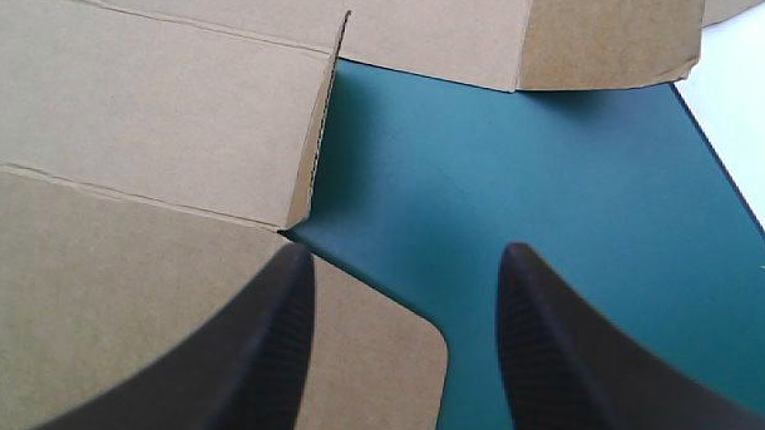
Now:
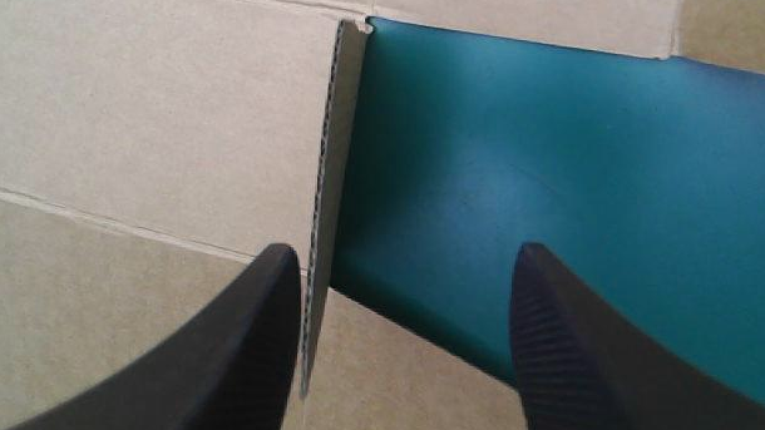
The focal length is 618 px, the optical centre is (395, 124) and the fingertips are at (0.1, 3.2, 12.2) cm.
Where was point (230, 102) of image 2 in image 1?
[228, 108]
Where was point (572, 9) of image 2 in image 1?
[460, 60]
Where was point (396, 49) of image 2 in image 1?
[350, 78]
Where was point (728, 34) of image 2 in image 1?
[545, 73]
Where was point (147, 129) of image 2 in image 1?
[155, 123]
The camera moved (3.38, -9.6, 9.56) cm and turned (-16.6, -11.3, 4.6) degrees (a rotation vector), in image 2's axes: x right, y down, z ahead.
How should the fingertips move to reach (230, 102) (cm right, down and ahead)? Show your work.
Same point in image 1: (228, 108)
Lens distortion: small
With the camera's turn undone = (228, 108) rotated by (16.6, 11.3, -4.6) degrees = (342, -65)
Disparity in y = -65 - 102 = -167 px
Pixels from centre = -65 - 124 = -189 px
Depth = (focal length × move down - pixels from centre × move ahead) / disparity = (618 × (-9.6) - (-189) × 9.56) / (-167) = (-5932.8 - (-1806.84)) / (-167) = -4125.96 / (-167) = 24.7 cm
Right of the camera = (x - centre x) × depth / focal length = (230 - 395) × 24.7 / 618 = -6.6 cm
Down from the camera = (y - centre y) × depth / focal length = (102 - 124) × 24.7 / 618 = -0.9 cm
Offset = (right, down, depth) - fingertips = (-6.6, -0.9, 24.7) - (0.1, 3.2, 12.2) = (-6.7, -4.1, 12.5) cm
Would the fingertips close on that exact spot? no
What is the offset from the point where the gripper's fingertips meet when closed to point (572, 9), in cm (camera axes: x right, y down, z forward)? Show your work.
Same point in image 1: (460, 60)
Lens distortion: small
With the camera's turn undone = (460, 60) rotated by (16.6, 11.3, -4.6) degrees = (585, -151)
Disparity in y = -151 - 9 = -160 px
Pixels from centre = -151 - 124 = -275 px
Depth = (focal length × move down - pixels from centre × move ahead) / disparity = (618 × (-9.6) - (-275) × 9.56) / (-160) = (-5932.8 - (-2629)) / (-160) = -3303.8 / (-160) = 20.6 cm
Right of the camera = (x - centre x) × depth / focal length = (572 - 395) × 20.6 / 618 = 5.9 cm
Down from the camera = (y - centre y) × depth / focal length = (9 - 124) × 20.6 / 618 = -3.8 cm
Offset = (right, down, depth) - fingertips = (5.9, -3.8, 20.6) - (0.1, 3.2, 12.2) = (5.8, -7.0, 8.4) cm
Would the fingertips close on that exact spot? no
